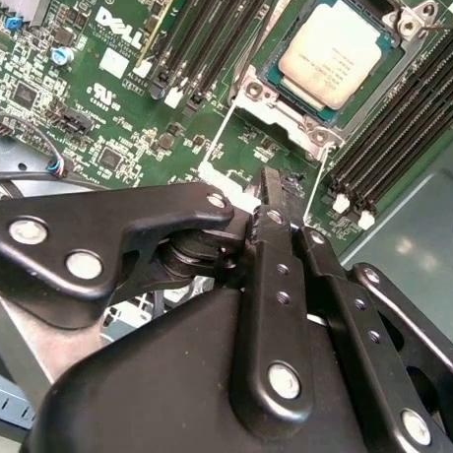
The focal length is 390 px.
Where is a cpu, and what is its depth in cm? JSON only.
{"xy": [334, 49], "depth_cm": 20.0}
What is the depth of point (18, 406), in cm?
23.1
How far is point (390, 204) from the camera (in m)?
0.25
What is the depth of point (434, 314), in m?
0.18
